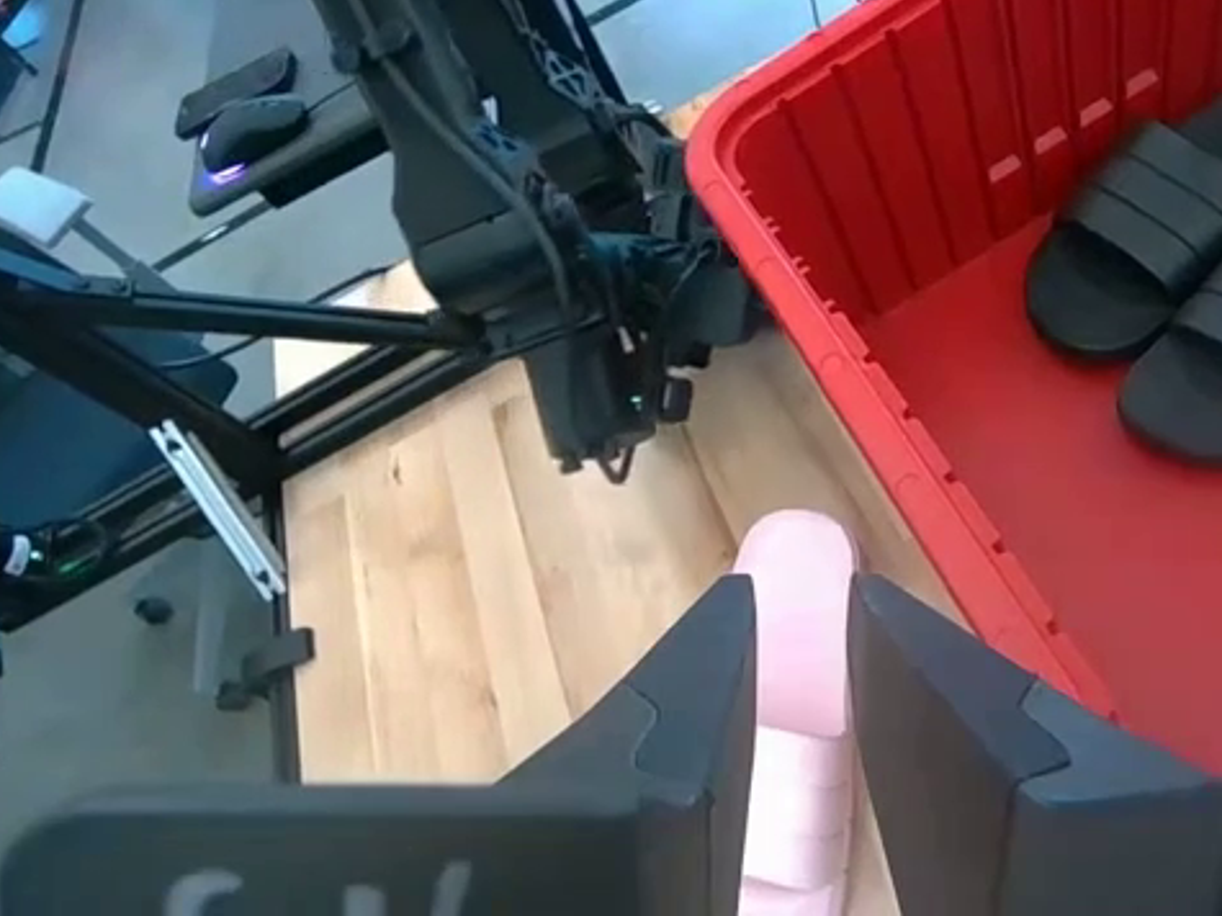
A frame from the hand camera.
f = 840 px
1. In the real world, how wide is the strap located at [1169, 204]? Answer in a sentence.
The strap located at [1169, 204] is approximately 8.4 cm in width.
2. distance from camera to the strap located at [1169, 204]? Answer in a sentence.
The estimated depth of the strap located at [1169, 204] from the camera is 46.8 cm.
